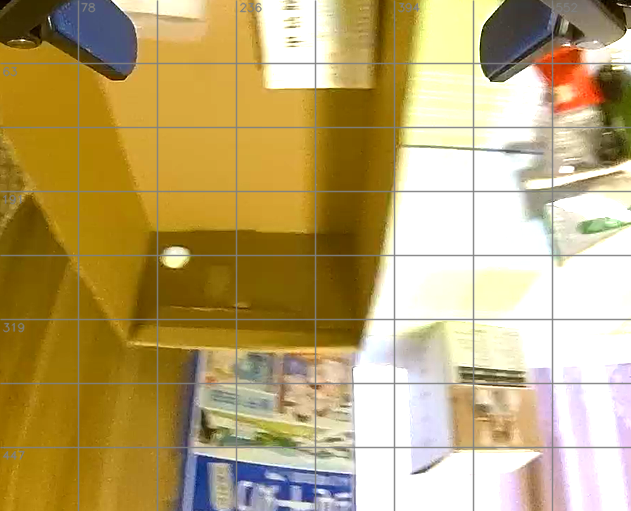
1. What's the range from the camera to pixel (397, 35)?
approximately 23.4cm
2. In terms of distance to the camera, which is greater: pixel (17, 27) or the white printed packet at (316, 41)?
the white printed packet at (316, 41)
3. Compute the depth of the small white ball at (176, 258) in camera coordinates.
approximately 49.7cm
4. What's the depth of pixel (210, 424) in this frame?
approximately 57.2cm
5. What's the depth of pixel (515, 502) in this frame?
approximately 134.6cm
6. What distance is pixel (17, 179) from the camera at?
approximately 82.6cm
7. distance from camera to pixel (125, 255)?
approximately 44.0cm
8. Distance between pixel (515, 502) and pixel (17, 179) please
approximately 149.6cm
